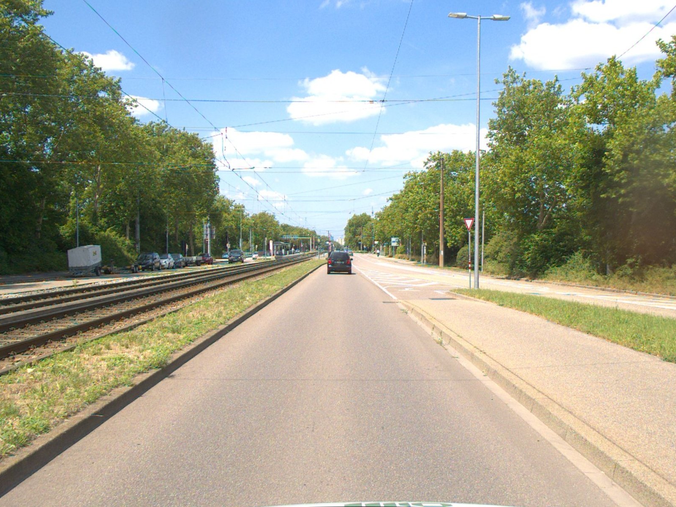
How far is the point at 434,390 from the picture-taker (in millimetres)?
7496

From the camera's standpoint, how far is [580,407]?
5.97 meters

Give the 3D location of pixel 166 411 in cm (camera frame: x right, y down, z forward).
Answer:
(-162, 142, 650)

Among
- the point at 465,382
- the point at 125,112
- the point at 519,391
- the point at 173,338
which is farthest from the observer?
the point at 125,112

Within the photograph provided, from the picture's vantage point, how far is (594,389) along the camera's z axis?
22.3ft

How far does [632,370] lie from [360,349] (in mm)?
4351

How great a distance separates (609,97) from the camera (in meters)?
34.2

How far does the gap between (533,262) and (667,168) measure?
1088 centimetres

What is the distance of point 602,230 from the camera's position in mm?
37708

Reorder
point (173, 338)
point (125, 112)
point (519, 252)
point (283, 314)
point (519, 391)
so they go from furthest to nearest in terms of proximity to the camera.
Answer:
point (125, 112), point (519, 252), point (283, 314), point (173, 338), point (519, 391)

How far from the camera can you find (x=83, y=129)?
54.8 meters

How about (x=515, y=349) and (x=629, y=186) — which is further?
(x=629, y=186)

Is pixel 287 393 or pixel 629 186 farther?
pixel 629 186

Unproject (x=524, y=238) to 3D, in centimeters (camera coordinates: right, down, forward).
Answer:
(1291, -97, 4689)

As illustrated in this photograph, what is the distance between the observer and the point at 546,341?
33.6 ft

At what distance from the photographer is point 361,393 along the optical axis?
7312mm

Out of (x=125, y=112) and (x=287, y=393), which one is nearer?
(x=287, y=393)

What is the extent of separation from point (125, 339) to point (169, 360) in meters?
2.35

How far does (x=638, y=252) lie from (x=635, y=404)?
104 feet

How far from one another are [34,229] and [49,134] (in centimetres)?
685

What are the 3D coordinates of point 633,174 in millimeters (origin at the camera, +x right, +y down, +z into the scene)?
(15356, -3920, 34881)

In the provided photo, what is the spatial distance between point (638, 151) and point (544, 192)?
1513cm

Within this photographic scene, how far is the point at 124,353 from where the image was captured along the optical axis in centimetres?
914
